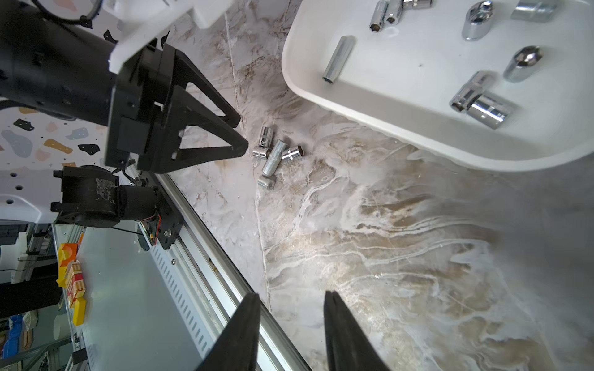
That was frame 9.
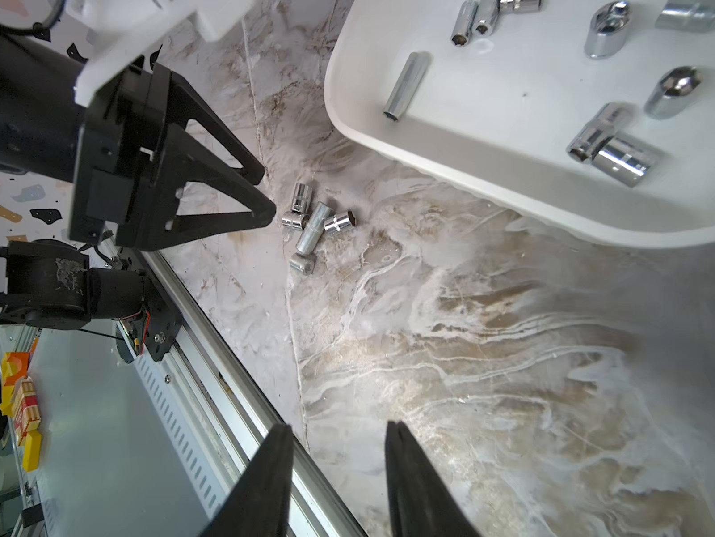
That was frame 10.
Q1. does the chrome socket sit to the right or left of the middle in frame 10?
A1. right

